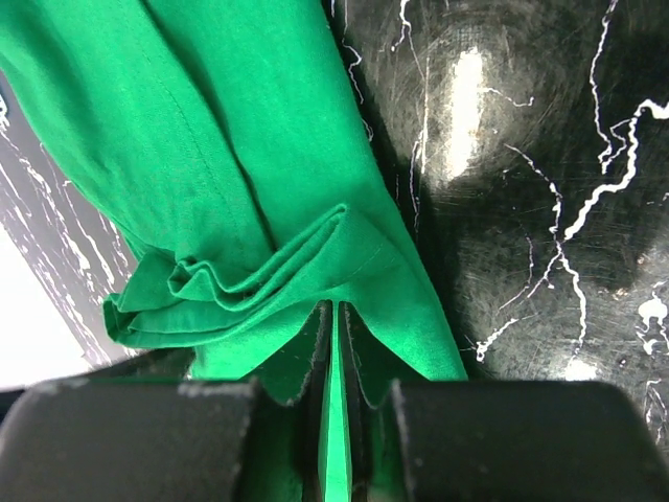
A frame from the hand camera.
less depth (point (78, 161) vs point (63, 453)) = point (63, 453)
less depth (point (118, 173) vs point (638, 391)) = point (638, 391)
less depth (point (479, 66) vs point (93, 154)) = point (479, 66)
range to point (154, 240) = 0.223 m
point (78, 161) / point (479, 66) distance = 0.210 m
